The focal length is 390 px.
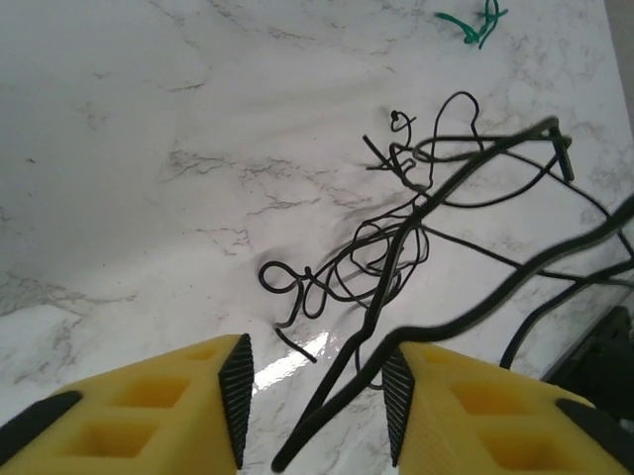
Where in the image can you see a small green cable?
[471, 39]

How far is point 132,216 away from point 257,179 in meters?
0.065

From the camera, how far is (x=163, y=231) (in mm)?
182

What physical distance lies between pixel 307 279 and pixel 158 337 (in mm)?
84

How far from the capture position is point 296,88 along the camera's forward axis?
0.737 ft

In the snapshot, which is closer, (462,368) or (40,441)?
(40,441)

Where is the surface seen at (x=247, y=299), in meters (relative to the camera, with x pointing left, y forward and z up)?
(0.035, 0.202, -0.033)

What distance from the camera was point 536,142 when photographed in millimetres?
362

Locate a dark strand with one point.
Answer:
[347, 396]

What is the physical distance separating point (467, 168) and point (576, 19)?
0.283m

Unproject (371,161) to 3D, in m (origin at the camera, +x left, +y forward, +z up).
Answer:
(-0.037, 0.252, 0.049)

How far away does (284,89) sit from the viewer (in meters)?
0.221

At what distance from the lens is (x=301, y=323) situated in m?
0.218

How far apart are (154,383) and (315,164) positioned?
175 mm

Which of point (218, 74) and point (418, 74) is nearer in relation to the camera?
point (218, 74)

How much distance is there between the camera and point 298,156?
22.3 centimetres

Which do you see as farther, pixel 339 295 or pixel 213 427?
pixel 339 295

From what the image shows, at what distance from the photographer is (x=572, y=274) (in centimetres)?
38.2

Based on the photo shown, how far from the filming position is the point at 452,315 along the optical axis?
0.934ft
